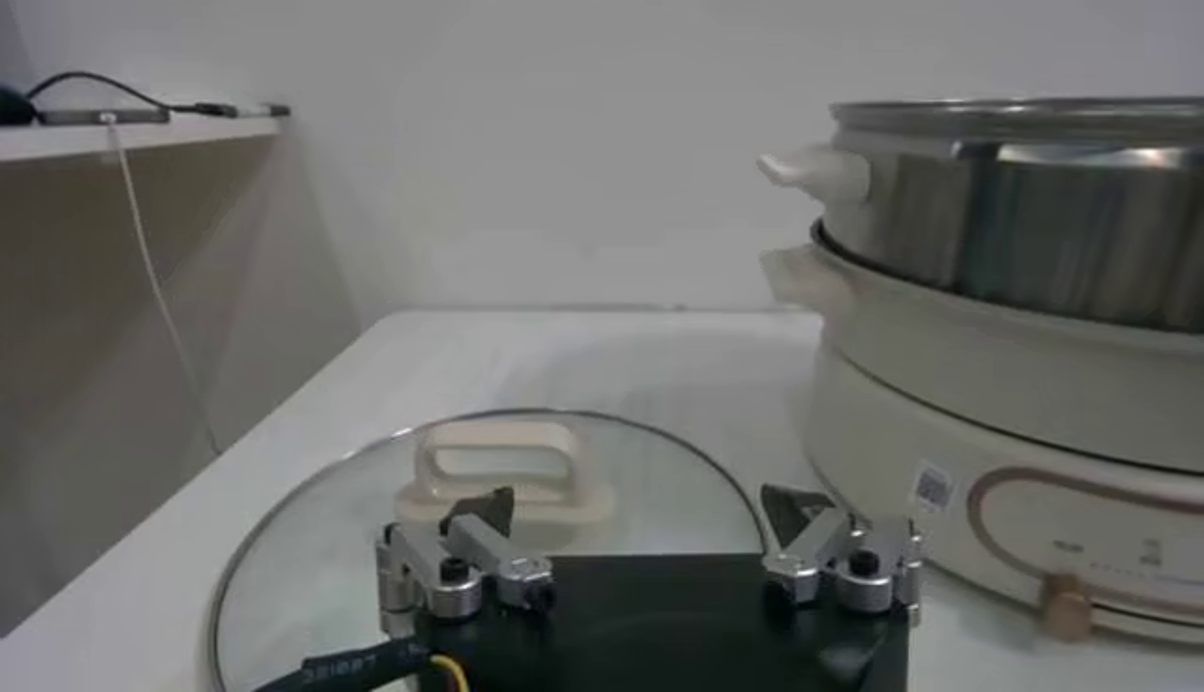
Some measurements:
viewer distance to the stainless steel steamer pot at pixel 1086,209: 21.7cm.
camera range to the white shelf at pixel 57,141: 41.0cm.
